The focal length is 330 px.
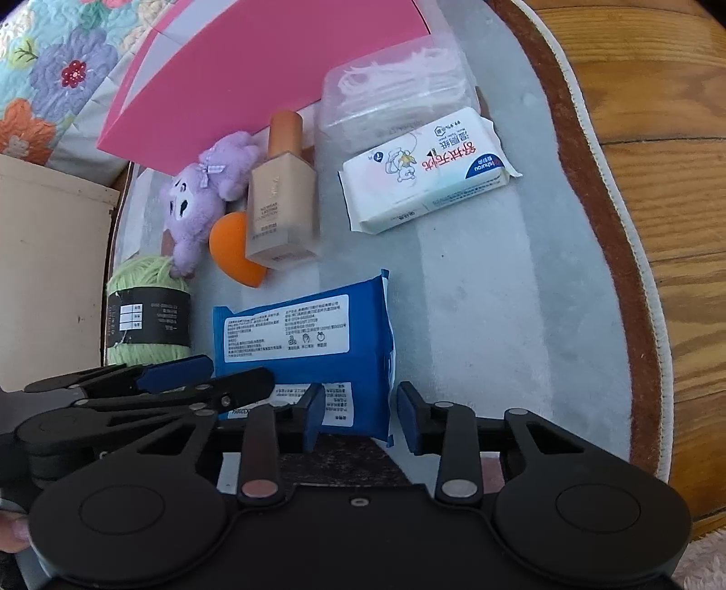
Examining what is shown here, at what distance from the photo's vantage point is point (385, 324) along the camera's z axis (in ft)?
0.54

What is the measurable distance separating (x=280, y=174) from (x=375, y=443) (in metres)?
0.16

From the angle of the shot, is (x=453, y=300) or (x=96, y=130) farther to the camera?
(x=96, y=130)

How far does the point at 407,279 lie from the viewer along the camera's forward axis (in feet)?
0.57

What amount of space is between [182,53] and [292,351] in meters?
0.21

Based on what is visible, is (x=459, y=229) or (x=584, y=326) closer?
(x=584, y=326)

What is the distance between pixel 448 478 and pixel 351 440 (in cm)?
12.6

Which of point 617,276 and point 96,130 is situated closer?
point 617,276

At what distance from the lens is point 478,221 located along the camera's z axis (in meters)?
0.16

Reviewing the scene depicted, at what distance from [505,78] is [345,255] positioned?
0.15 metres

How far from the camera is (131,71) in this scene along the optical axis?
234 mm

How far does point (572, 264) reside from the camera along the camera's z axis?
13.3cm

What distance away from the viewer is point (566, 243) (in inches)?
5.31

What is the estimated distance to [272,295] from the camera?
217mm

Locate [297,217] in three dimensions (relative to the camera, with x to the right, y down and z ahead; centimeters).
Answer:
(-3.5, -5.5, 18.4)

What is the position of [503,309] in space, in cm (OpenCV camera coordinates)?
(6.7, -0.3, 14.8)

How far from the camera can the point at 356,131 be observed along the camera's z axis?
6.93 inches
